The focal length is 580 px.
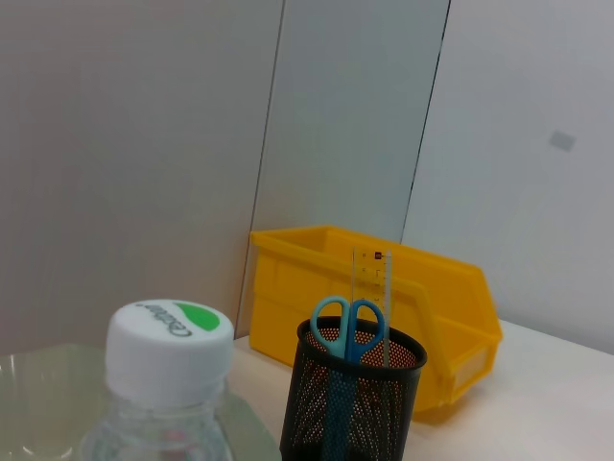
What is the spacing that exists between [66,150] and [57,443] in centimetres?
19.1

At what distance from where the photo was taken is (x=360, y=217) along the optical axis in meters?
0.796

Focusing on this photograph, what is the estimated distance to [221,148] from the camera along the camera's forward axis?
0.527 meters

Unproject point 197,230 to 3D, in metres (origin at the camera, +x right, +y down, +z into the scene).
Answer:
(-0.093, -0.002, 0.528)

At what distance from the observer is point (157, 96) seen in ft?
1.490

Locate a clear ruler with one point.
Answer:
[372,282]

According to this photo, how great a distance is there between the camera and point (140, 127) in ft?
1.468

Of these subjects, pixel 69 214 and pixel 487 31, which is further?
pixel 487 31

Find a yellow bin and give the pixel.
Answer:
(452, 299)

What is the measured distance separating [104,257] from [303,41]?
0.978ft

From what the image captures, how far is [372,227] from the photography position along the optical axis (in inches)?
32.97

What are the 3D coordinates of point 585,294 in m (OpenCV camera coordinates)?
(0.394, 0.085, 0.814)

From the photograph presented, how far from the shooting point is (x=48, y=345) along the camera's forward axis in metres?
0.428

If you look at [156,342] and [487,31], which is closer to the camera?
[156,342]

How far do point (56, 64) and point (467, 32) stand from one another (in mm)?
653

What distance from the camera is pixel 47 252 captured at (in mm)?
409

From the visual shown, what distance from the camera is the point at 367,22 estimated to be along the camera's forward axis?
688mm

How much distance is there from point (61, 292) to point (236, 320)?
220 mm

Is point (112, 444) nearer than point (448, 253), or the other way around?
point (112, 444)

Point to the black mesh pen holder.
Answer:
(350,403)
